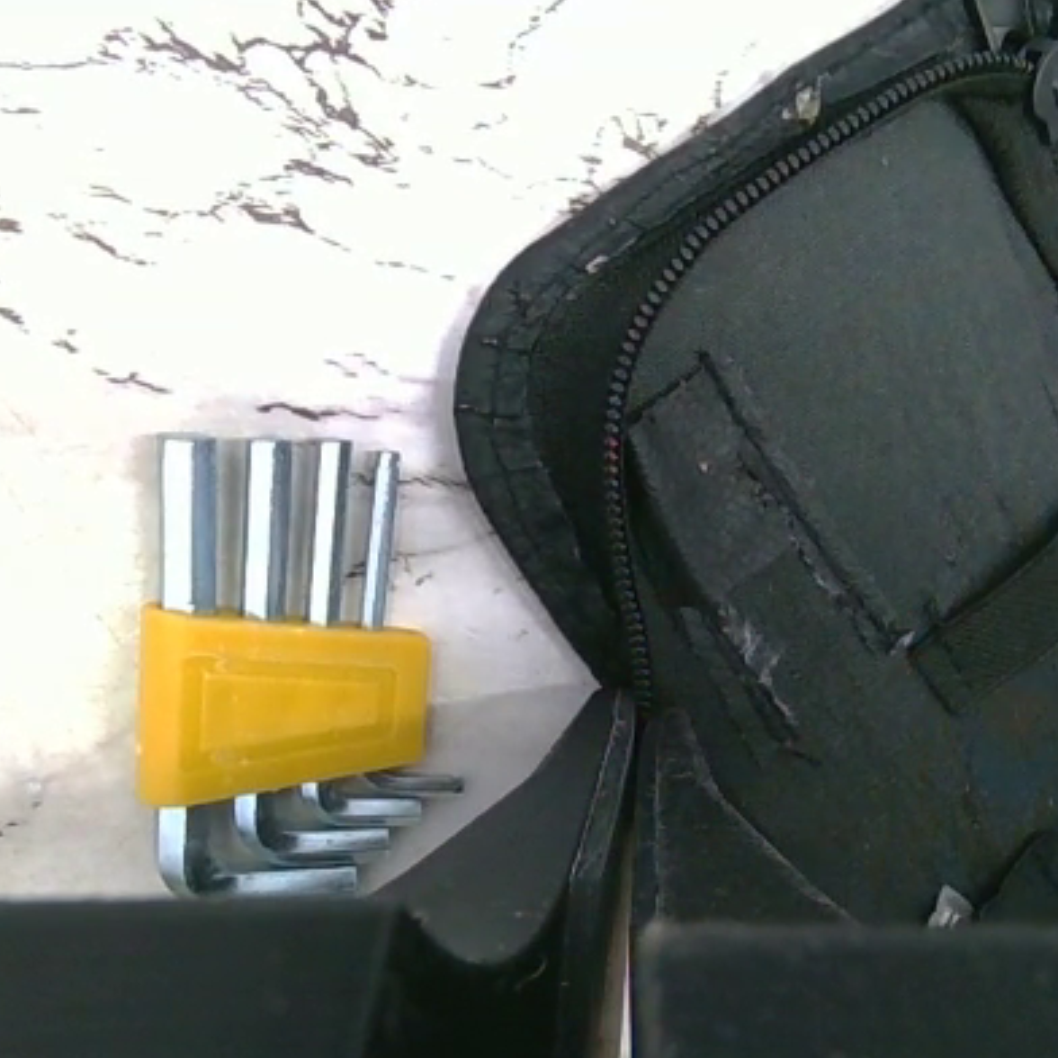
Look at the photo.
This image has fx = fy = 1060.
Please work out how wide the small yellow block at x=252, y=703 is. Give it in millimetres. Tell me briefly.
The physical width of the small yellow block at x=252, y=703 comes out to 20mm.
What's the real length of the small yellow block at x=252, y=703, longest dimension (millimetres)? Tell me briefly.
The overall length of the small yellow block at x=252, y=703 works out to 33mm.
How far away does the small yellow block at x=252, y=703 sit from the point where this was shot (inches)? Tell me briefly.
The small yellow block at x=252, y=703 has a depth from the camera of 4.9in.
